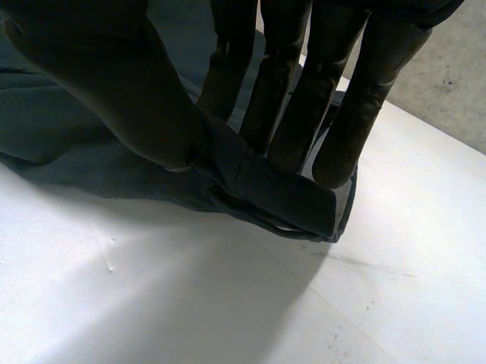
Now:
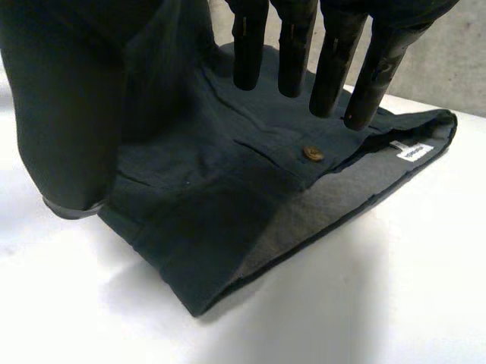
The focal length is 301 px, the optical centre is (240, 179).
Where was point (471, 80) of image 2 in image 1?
[409, 73]
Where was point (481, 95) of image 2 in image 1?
[414, 91]
